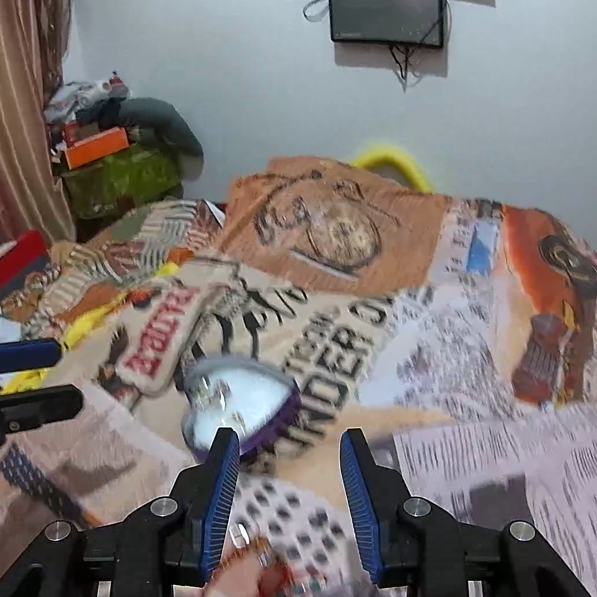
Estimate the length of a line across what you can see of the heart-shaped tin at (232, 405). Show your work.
True size ≈ 9.3 cm
Edges: (188, 410), (299, 398)
Size in pixels = √((299 − 188)² + (410 − 398)²) = 112 px
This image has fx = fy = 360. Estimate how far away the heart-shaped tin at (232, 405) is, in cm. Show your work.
Distance = focal length × true size / size in pixels = 360 × 9.3 / 112 = 29.9 cm
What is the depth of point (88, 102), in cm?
114.1
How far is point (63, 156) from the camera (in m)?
1.239
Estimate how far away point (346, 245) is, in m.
0.568
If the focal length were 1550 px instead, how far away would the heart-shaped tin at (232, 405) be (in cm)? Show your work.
Distance = focal length × true size / size in pixels = 1550 × 9.3 / 112 = 128.7 cm
